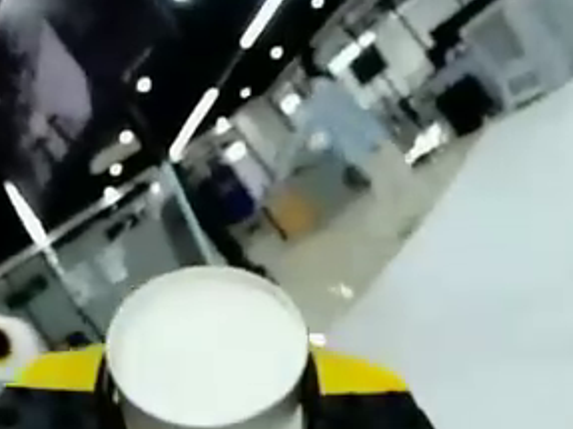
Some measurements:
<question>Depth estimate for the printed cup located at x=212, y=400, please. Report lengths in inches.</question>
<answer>3.5 in.</answer>
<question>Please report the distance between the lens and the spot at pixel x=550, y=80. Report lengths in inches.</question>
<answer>36.8 in.</answer>
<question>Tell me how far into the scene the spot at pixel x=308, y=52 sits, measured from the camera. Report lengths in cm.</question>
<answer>547.3 cm.</answer>
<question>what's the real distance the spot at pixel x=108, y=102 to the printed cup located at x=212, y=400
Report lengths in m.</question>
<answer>0.632 m.</answer>
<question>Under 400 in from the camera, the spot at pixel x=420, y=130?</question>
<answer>Yes.</answer>
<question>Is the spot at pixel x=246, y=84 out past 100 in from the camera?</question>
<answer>Yes.</answer>
